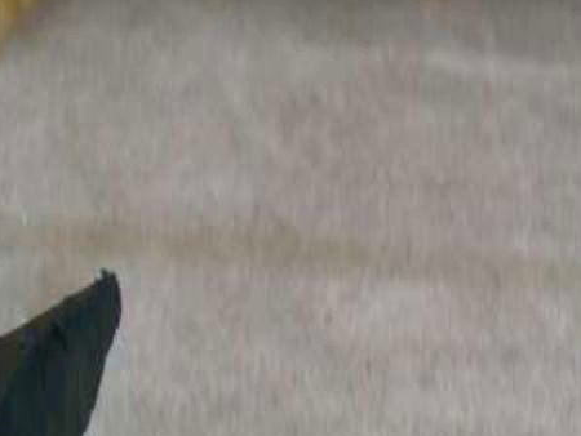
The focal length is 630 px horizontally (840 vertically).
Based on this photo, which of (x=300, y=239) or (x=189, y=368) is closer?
(x=189, y=368)

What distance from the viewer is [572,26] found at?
0.923m

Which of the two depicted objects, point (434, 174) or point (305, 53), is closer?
point (434, 174)

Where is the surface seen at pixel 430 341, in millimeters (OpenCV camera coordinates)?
(121, 80, 532)

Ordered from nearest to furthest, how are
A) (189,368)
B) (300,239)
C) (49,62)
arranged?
(189,368), (300,239), (49,62)

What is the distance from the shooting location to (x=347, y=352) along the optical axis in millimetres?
526

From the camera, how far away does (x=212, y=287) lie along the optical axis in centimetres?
58.2

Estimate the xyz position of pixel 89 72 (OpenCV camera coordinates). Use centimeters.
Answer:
(-25.9, -13.8, 84.9)

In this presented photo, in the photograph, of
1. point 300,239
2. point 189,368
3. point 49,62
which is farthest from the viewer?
point 49,62

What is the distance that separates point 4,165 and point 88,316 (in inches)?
26.07

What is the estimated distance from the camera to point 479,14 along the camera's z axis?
0.951m

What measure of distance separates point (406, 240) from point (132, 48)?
1.529 ft

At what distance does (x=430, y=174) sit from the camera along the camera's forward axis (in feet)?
2.259

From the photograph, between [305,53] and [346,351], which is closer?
[346,351]

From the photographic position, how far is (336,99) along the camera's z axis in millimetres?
792

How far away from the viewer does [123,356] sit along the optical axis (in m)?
0.529

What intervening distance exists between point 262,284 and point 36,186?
27.3cm

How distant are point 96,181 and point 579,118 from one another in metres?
0.569

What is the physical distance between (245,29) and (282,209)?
0.341 metres

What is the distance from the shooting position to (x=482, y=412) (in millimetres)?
482

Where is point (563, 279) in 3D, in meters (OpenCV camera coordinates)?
(0.258, 0.044, 0.578)

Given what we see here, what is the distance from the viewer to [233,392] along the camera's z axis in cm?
50.1

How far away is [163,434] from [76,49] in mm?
543
